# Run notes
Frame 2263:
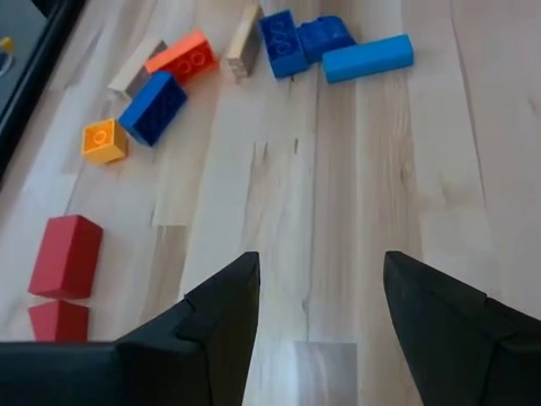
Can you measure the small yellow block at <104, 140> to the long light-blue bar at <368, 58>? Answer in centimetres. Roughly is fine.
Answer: 25 cm.
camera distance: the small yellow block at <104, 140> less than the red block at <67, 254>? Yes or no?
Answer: No.
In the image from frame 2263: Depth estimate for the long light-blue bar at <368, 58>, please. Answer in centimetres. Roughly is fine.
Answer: 31 cm.
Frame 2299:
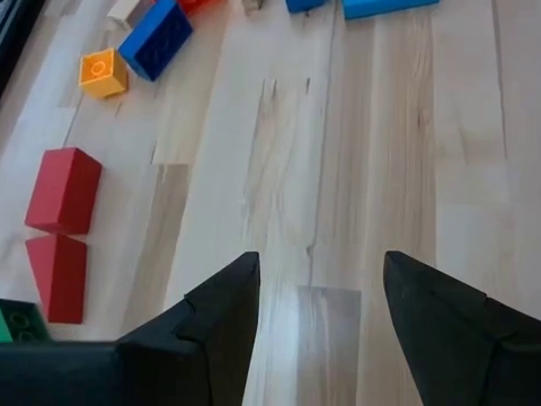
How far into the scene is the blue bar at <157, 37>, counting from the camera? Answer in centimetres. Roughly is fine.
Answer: 31 cm.
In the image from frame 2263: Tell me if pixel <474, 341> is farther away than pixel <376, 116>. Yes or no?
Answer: No.
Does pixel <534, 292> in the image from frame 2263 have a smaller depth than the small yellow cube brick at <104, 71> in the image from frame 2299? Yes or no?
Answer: Yes.
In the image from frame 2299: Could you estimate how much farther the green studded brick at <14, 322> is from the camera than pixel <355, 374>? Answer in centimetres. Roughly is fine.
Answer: 4 cm.
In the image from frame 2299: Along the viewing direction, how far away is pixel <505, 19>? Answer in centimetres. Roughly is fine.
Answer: 27 cm.
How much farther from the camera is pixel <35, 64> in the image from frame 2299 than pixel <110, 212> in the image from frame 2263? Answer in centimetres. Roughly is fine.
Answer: 5 cm.
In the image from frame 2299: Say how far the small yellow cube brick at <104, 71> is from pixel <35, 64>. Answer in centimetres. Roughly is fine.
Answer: 11 cm.
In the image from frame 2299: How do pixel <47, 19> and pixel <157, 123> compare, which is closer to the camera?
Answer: Pixel <157, 123>.
